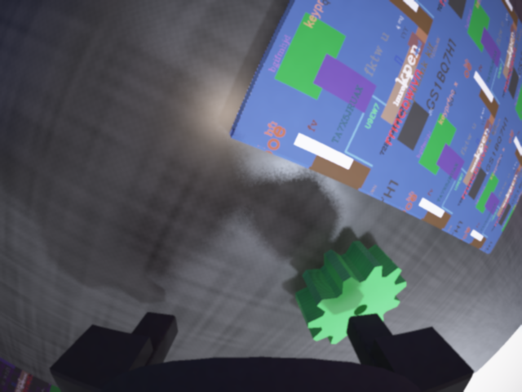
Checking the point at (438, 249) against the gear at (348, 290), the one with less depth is the gear at (348, 290).
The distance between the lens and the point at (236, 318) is 11.4cm.
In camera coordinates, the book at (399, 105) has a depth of 7.7cm.
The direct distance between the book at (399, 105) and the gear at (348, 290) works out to 7.2cm.
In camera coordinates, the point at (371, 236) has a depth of 11.0cm.
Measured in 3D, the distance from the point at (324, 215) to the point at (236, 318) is 6.5cm.
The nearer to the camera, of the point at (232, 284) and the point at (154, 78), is the point at (154, 78).
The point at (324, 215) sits 10.0cm from the camera.
